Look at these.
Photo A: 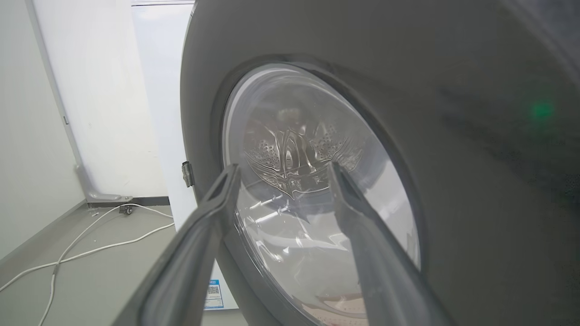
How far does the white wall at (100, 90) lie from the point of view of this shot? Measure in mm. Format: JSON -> {"answer_mm": 929}
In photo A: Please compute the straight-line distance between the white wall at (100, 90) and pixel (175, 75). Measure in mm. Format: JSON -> {"answer_mm": 843}
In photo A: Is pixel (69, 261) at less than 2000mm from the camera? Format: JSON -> {"answer": true}
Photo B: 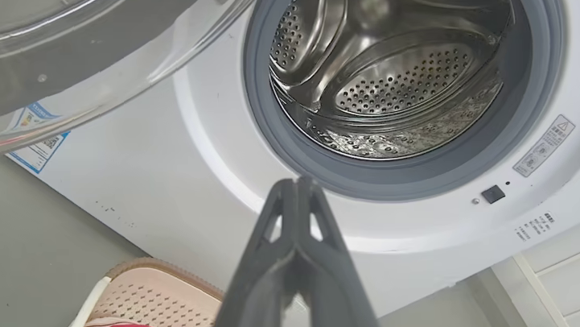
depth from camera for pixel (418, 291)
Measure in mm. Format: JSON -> {"answer_mm": 591}
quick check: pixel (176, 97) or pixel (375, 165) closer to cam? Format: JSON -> {"answer": "pixel (176, 97)"}
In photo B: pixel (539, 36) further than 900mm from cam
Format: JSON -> {"answer": false}
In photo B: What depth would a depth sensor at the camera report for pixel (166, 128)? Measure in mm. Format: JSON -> {"answer_mm": 497}
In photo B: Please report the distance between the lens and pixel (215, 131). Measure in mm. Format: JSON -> {"answer_mm": 508}
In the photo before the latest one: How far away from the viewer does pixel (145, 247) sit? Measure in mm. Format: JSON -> {"answer_mm": 878}
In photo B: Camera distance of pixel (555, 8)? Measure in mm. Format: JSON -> {"answer_mm": 372}
